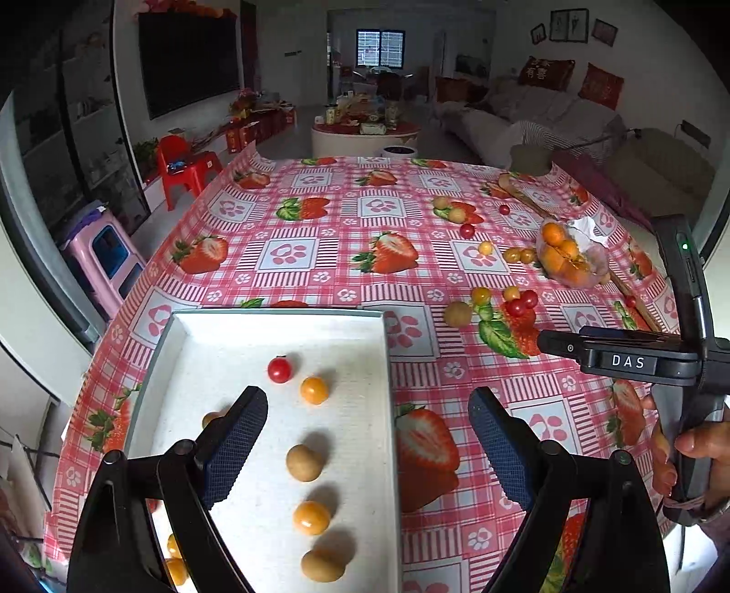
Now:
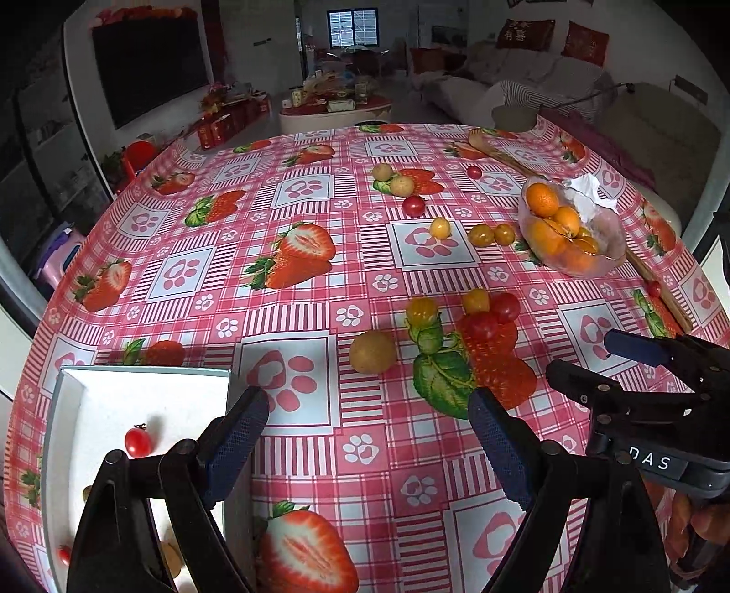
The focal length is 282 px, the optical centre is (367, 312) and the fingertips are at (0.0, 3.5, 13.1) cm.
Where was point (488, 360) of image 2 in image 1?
[520, 327]
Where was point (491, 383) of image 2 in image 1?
[522, 340]
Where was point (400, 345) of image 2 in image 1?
[469, 315]
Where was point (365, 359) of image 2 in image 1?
[460, 318]
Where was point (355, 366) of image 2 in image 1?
[448, 323]
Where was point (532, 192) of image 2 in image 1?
[546, 229]
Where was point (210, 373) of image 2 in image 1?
[366, 314]
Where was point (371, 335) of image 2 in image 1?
[459, 303]
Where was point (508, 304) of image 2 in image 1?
[530, 297]
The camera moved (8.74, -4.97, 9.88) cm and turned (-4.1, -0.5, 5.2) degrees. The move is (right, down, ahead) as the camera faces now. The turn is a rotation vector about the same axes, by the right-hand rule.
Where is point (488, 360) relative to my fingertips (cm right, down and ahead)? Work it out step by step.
Match in image 1: (520, 327)
Lens distortion: significant, but it mostly cancels in the depth
Without the rotation = (520, 327) rotated by (4.1, 0.5, -5.2) degrees = (523, 293)
Parallax in y = 293 - 360 = -67 px
Pixels from centre = 293 - 312 = -19 px
Depth = (focal length * move down - pixels from centre * move ahead) / parallax = (282 * (-4.97) - (-19) * 9.88) / (-67) = (-1401.54 - (-187.72)) / (-67) = -1213.82 / (-67) = 18.1 cm
Right of the camera: about 8.4 cm
Down from the camera: about 3.3 cm
Offset = (right, down, depth) - fingertips = (8.4, 3.3, 18.1) - (0.0, 3.5, 13.1) = (8.4, -0.2, 5.0) cm
Is that point where the fingertips would close? no
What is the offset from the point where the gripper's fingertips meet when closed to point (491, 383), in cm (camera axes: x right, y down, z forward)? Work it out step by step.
Match in image 1: (522, 340)
Lens distortion: significant, but it mostly cancels in the depth
Without the rotation = (522, 340) rotated by (4.1, 0.5, -5.2) degrees = (526, 306)
Parallax in y = 306 - 383 = -77 px
Pixels from centre = 306 - 312 = -6 px
Depth = (focal length * move down - pixels from centre * move ahead) / parallax = (282 * (-4.97) - (-6) * 9.88) / (-77) = (-1401.54 - (-59.28)) / (-77) = -1342.26 / (-77) = 17.4 cm
Right of the camera: about 8.3 cm
Down from the camera: about 4.9 cm
Offset = (right, down, depth) - fingertips = (8.3, 4.9, 17.4) - (0.0, 3.5, 13.1) = (8.3, 1.4, 4.3) cm
Is that point where the fingertips would close? no
